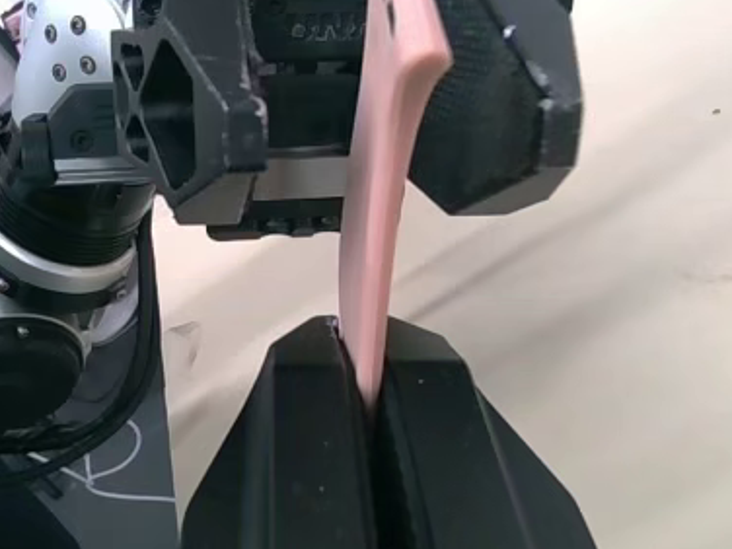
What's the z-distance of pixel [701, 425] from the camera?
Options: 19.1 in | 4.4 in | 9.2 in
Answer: 9.2 in
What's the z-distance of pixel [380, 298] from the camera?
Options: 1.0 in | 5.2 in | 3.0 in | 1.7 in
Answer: 3.0 in
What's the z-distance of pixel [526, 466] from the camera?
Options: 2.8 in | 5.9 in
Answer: 2.8 in
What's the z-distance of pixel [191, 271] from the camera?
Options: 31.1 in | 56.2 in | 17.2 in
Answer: 17.2 in
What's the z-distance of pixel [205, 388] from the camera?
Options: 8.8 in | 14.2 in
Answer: 14.2 in
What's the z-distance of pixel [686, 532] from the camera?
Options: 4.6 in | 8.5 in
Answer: 8.5 in
